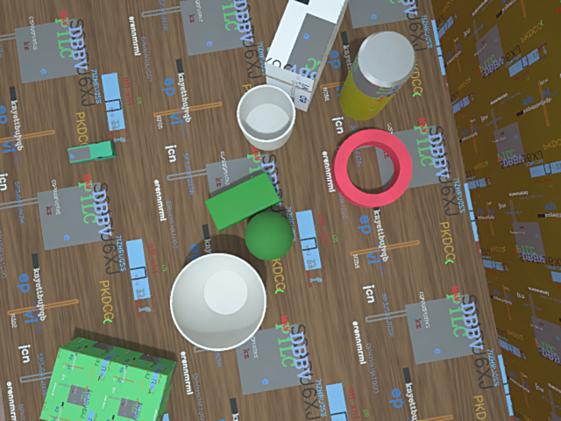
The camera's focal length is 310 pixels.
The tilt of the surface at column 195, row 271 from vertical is 26°.
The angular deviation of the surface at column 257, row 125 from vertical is 90°.
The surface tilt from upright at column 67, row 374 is 90°.
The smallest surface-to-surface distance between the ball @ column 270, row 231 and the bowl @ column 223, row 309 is 0.6 inches.
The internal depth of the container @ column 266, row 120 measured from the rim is 2.1 inches.
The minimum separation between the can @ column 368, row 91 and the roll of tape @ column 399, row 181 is 0.8 inches.
